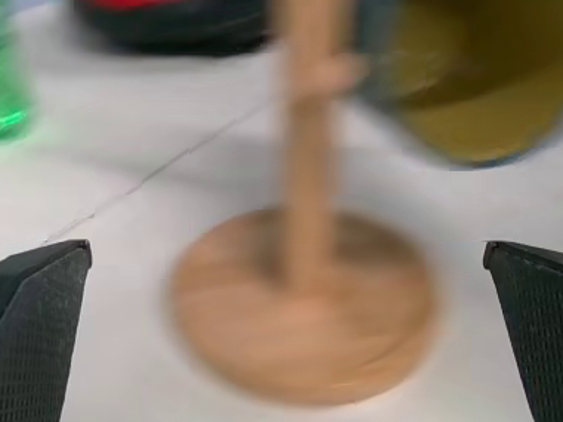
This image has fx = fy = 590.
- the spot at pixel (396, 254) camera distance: 30 cm
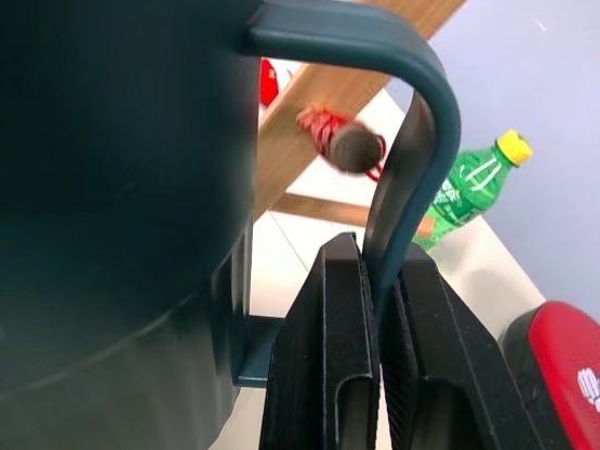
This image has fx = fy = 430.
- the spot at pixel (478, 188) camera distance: 34 cm
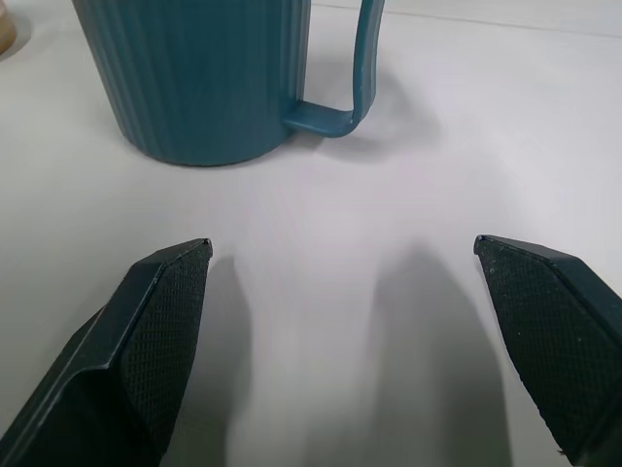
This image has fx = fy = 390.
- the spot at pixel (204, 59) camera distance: 11 cm
